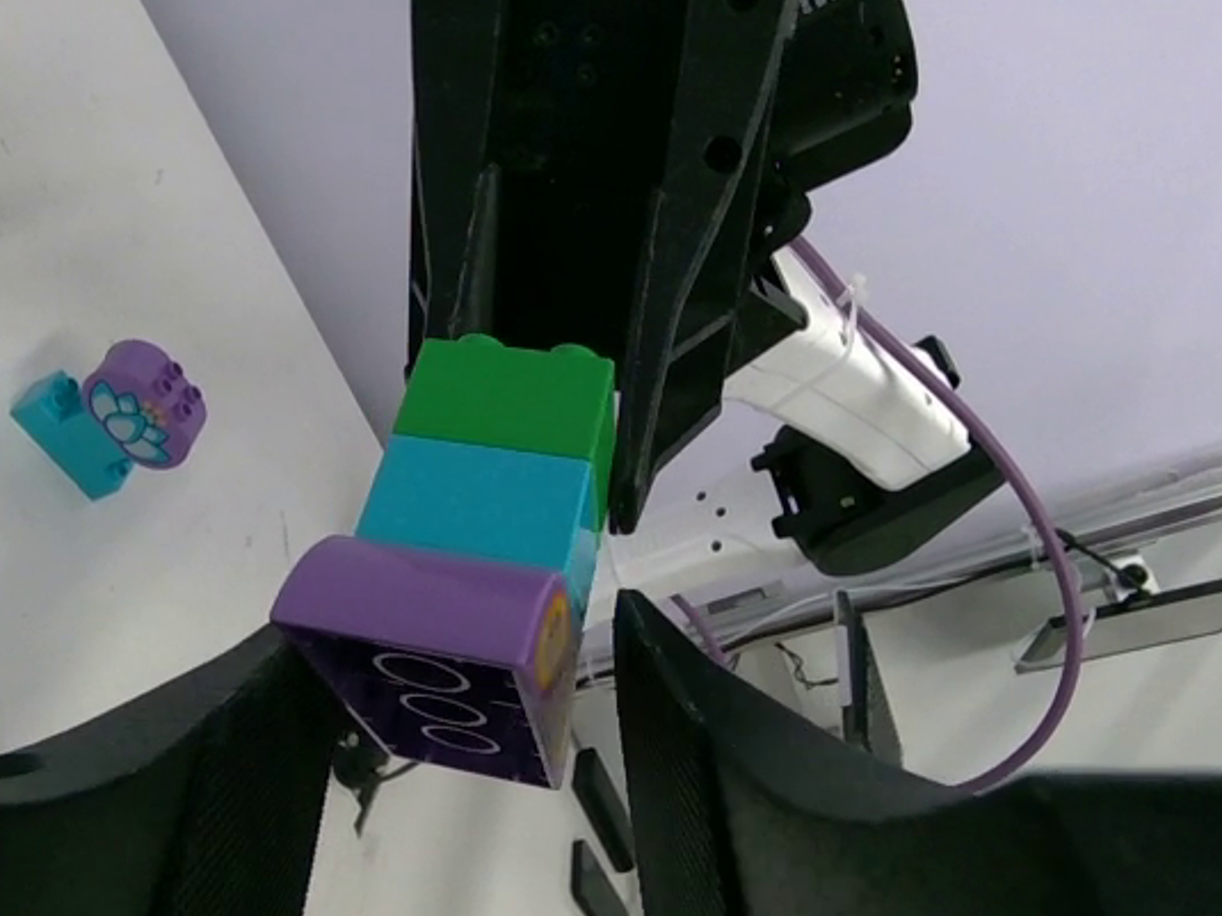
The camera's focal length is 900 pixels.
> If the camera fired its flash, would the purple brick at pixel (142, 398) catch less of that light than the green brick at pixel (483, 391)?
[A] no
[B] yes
[B] yes
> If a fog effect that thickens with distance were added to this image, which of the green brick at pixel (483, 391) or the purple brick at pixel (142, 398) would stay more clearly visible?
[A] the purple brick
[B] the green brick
[B] the green brick
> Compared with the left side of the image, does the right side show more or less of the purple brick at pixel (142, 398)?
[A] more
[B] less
[B] less
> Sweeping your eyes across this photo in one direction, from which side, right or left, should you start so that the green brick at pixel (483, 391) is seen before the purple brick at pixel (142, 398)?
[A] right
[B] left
[A] right
